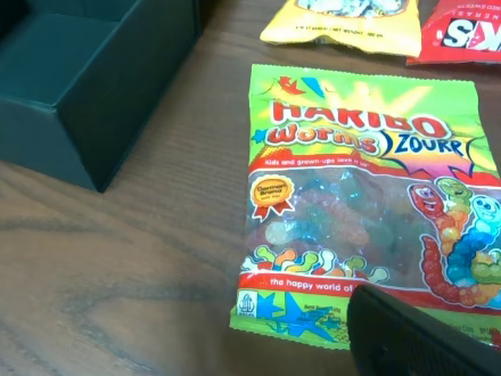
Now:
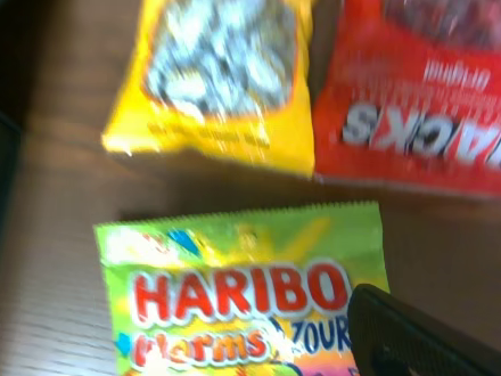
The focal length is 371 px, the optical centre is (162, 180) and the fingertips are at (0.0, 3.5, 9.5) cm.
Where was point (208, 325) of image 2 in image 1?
[331, 124]
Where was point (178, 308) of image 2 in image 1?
[307, 113]
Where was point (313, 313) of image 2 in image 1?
[417, 134]
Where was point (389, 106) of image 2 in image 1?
[483, 20]
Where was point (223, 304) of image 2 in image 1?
[343, 118]
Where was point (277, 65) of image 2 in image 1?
out of view
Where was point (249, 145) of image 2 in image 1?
[370, 38]
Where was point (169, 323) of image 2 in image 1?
[299, 119]
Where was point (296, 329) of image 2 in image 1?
[402, 138]
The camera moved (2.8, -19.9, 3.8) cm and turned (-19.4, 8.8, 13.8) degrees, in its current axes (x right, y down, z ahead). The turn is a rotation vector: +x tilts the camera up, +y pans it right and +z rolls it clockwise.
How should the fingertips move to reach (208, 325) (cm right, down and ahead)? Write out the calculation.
In image 1: (331, 124)
Lens distortion: small
Corrected for the turn = (331, 124) rotated by (19.4, -8.8, -13.8) degrees = (249, -46)
Disparity in y = -46 - 325 = -371 px
Pixels from centre = -46 - 180 = -226 px
Depth = (focal length * move down - pixels from centre * move ahead) / disparity = (371 * (-19.9) - (-226) * 3.8) / (-371) = (-7382.9 - (-858.8)) / (-371) = -6524.1 / (-371) = 17.6 cm
Right of the camera = (x - centre x) * depth / focal length = (208 - 162) * 17.6 / 371 = 2.2 cm
Down from the camera = (y - centre y) * depth / focal length = (325 - 180) * 17.6 / 371 = 6.9 cm
From the fingertips = (right, down, depth) - fingertips = (2.2, 6.9, 17.6) - (0.0, 3.5, 9.5) = (2.2, 3.4, 8.1) cm
Between the fingers? no
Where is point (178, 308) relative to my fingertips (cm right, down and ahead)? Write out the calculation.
In image 1: (307, 113)
Lens distortion: small
Corrected for the turn = (307, 113) rotated by (19.4, -8.8, -13.8) degrees = (223, -54)
Disparity in y = -54 - 308 = -362 px
Pixels from centre = -54 - 180 = -234 px
Depth = (focal length * move down - pixels from centre * move ahead) / disparity = (371 * (-19.9) - (-234) * 3.8) / (-362) = (-7382.9 - (-889.2)) / (-362) = -6493.7 / (-362) = 17.9 cm
Right of the camera = (x - centre x) * depth / focal length = (178 - 162) * 17.9 / 371 = 0.8 cm
Down from the camera = (y - centre y) * depth / focal length = (308 - 180) * 17.9 / 371 = 6.2 cm
From the fingertips = (right, down, depth) - fingertips = (0.8, 6.2, 17.9) - (0.0, 3.5, 9.5) = (0.8, 2.7, 8.4) cm
Between the fingers? no
